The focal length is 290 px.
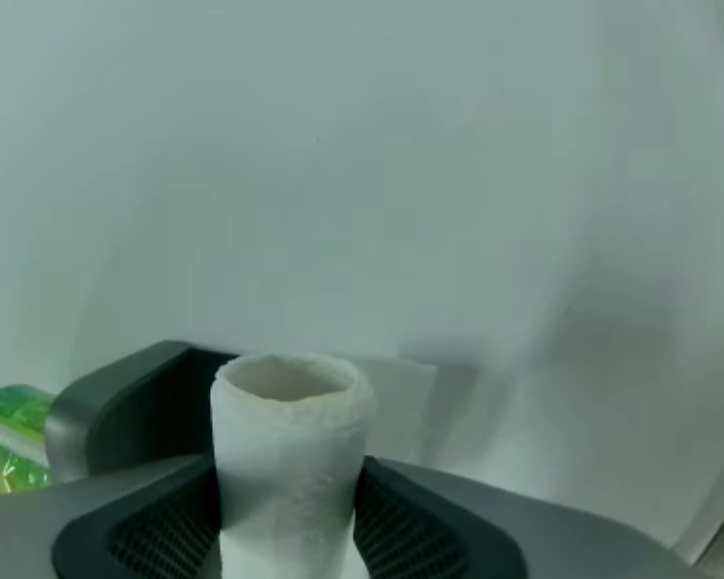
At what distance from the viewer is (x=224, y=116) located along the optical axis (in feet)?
0.431

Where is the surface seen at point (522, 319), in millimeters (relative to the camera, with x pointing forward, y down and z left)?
(167, 16, -94)

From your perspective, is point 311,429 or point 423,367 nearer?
point 311,429

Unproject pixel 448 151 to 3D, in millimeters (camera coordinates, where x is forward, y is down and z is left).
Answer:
(151, -72, -48)

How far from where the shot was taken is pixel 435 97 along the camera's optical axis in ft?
0.479

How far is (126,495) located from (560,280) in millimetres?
219

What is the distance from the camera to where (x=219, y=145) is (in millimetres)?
133

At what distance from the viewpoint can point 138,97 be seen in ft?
0.393

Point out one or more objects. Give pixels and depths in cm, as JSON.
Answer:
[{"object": "thin white old roll", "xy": [286, 473], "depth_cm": 6.4}]

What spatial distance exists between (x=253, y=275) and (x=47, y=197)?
153 millimetres

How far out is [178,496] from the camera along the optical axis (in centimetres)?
5.3

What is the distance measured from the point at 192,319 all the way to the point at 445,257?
14.2 cm

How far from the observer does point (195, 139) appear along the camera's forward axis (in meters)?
0.130

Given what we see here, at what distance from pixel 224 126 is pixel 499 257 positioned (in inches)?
6.44

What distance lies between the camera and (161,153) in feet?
0.418

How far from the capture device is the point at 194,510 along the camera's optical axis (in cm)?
6.0
